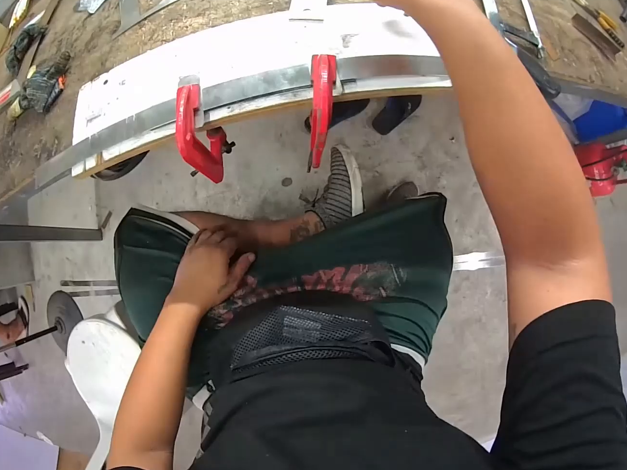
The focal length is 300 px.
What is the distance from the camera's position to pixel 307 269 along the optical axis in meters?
0.455

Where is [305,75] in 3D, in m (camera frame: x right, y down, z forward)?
(-0.009, -0.145, 0.244)

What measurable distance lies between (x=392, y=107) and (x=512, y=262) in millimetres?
993

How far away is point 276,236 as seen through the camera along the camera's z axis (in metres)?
0.568

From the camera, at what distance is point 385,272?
449 millimetres

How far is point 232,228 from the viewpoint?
50.6 centimetres

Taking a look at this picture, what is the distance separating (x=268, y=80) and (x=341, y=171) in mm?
378

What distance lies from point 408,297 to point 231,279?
0.269m

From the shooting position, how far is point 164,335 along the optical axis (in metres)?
0.325

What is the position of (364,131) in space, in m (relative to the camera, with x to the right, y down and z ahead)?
(0.183, -0.385, 1.048)

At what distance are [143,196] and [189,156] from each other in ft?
3.281

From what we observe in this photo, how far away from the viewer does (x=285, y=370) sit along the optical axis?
0.283 metres

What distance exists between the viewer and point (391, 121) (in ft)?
3.437

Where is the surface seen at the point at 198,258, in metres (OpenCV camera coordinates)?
(-0.162, 0.031, 0.395)

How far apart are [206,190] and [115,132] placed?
831 mm

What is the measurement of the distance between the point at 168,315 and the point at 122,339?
18.77 inches

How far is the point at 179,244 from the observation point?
44.1 centimetres

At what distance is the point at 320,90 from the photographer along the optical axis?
0.733 ft
